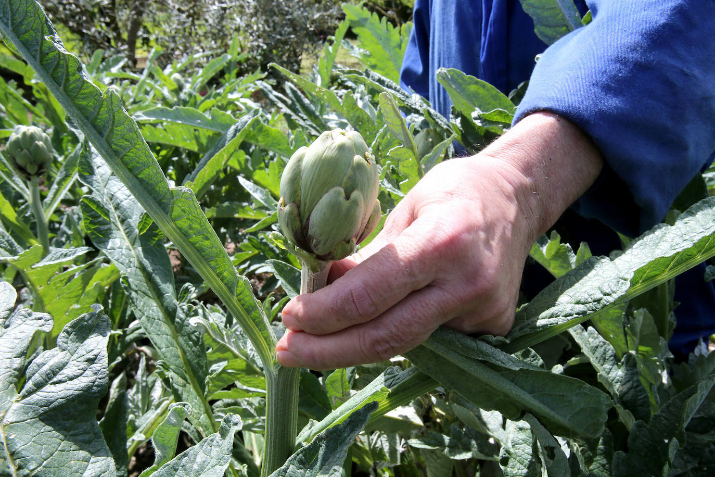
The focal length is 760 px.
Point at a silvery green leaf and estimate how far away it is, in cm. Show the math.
Location: (145, 281)
Endpoints: (88, 150), (214, 429)
Size in pixels = √((214 - 88)² + (429 - 150)²) = 306 px
True size ≈ 24.5 cm
Depth = focal length · true size / size in pixels = 760 · 24.5 / 306 = 60.8 cm
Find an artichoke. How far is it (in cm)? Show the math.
Location: (330, 195)
Endpoints: (318, 258), (342, 129)
Size in pixels = √((342 - 318)² + (258 - 129)²) = 131 px
True size ≈ 8.0 cm
Depth = focal length · true size / size in pixels = 760 · 8.0 / 131 = 46.4 cm
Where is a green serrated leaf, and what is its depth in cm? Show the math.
Location: (511, 384)
Endpoints: (415, 348), (604, 419)
Size in pixels = √((604 - 415)² + (419 - 348)²) = 202 px
True size ≈ 13.4 cm
Depth = focal length · true size / size in pixels = 760 · 13.4 / 202 = 50.4 cm
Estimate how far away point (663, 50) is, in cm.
60.5
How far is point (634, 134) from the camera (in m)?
0.608
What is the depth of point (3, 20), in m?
0.451
